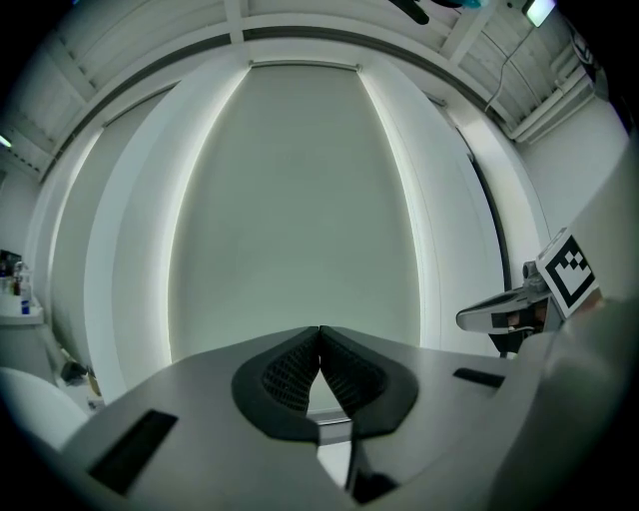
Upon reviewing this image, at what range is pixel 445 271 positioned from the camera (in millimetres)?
375

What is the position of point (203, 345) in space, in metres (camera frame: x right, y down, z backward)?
(-0.337, 0.265, -0.338)

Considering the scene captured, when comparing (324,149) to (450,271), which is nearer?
(450,271)

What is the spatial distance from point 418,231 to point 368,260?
202 millimetres

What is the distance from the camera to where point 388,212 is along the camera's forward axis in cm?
45.7

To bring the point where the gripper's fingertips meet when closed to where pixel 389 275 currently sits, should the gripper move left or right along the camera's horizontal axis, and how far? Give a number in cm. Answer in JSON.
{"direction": "right", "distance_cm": 20.3}

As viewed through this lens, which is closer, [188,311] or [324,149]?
[188,311]

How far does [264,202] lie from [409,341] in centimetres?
62.6

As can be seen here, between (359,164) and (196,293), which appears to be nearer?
(196,293)

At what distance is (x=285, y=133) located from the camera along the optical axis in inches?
18.87

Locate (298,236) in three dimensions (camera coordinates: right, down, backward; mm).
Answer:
(-58, -53, -415)

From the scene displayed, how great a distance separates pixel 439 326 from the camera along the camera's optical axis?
379 millimetres

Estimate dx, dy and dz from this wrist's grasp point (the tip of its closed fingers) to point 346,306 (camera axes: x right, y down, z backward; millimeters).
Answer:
(69, 89, -288)

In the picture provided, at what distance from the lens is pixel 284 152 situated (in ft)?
1.51

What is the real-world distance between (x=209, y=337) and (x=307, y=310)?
0.979 ft

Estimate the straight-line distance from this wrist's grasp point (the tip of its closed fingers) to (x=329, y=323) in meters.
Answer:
0.31

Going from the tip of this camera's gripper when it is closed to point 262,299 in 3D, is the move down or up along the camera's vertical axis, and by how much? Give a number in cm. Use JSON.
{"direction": "down", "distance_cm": 6.6}

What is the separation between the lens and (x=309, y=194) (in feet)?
1.45

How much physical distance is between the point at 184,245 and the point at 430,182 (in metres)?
0.80

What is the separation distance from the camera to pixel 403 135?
44.4 cm

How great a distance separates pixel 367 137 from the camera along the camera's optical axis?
0.52 metres

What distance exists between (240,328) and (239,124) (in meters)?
0.77

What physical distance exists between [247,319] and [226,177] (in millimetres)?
453

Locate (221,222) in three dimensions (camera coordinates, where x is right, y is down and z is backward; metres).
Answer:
(-0.291, -0.098, -0.399)

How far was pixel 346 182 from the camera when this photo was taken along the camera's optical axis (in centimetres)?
46.2
